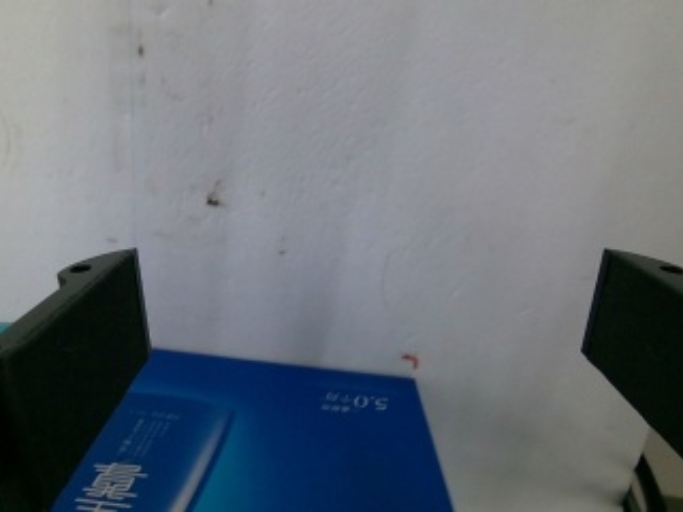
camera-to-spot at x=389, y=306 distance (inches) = 10
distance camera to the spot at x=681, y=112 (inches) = 9
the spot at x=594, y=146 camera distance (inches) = 9
